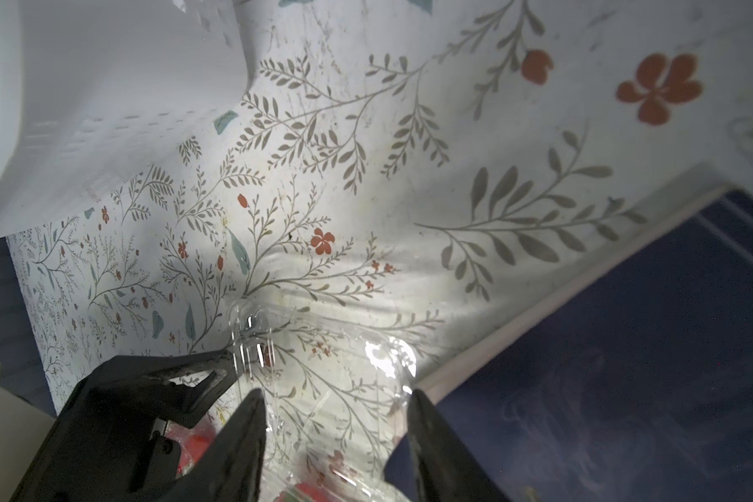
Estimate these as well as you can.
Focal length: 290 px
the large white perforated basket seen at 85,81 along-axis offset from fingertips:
4cm
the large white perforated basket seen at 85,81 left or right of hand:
Left
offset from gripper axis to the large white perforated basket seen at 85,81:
Left by 8cm, then up by 9cm
